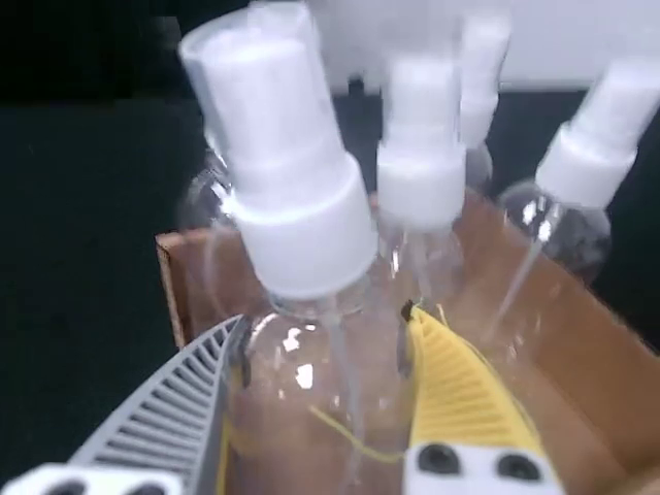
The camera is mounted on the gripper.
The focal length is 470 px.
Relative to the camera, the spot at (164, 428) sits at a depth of 8.7 centimeters.
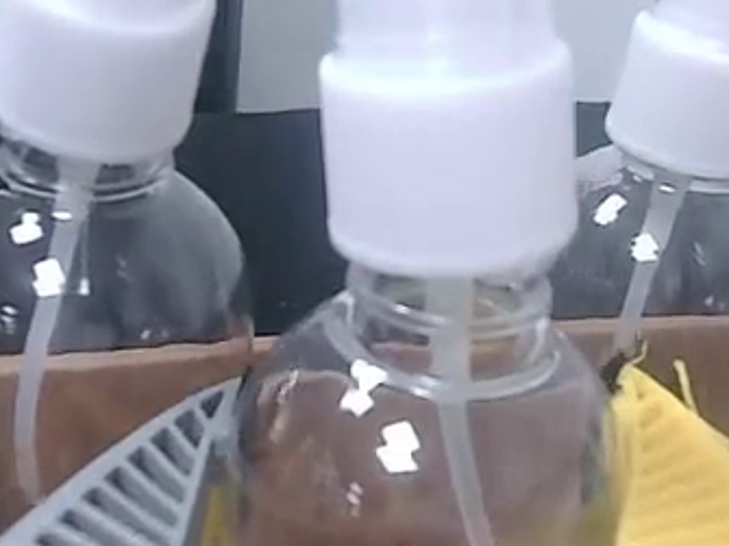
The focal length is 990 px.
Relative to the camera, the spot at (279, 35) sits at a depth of 191.1 centimeters.
